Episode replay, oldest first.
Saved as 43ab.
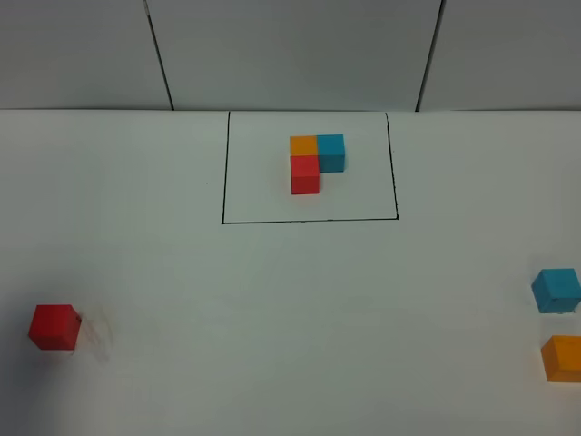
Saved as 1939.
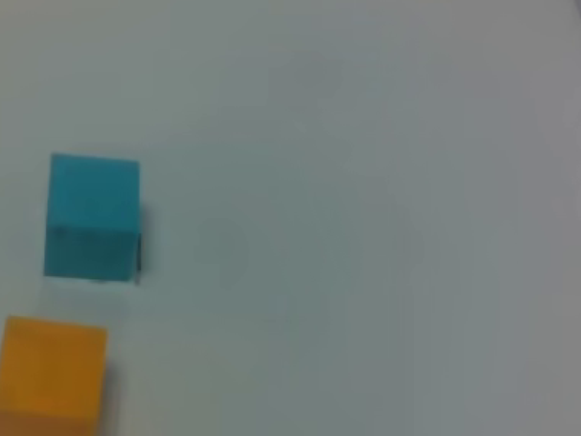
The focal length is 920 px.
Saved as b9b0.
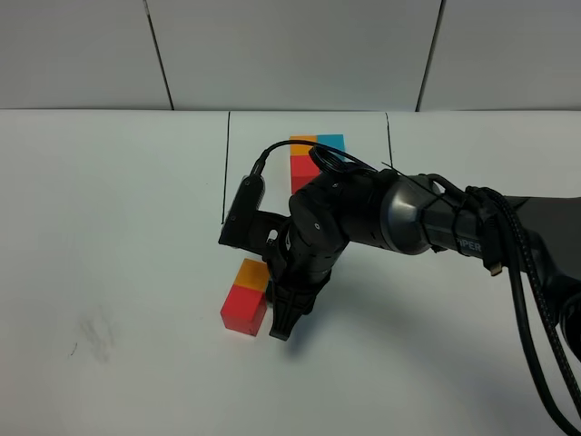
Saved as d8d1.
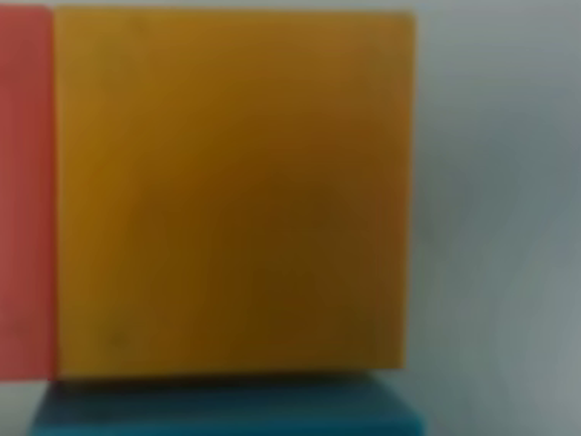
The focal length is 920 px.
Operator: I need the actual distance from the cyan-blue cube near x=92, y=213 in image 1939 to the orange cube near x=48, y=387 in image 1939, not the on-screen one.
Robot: Approximately 84mm
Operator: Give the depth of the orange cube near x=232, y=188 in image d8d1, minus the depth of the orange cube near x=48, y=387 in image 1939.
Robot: -250mm
